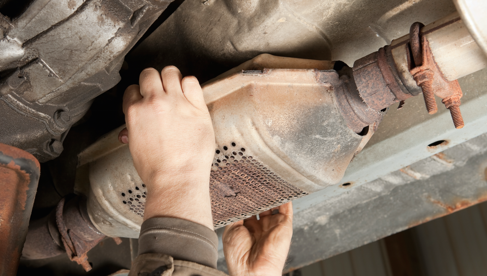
<question>The rusted exhaust clamp at pixel (x=432, y=76): how long?</question>
<answer>4.5 inches</answer>
<question>What's the depth of the rusted exhaust clamp at pixel (x=432, y=76) in this frame?</question>
<answer>19.6 inches</answer>
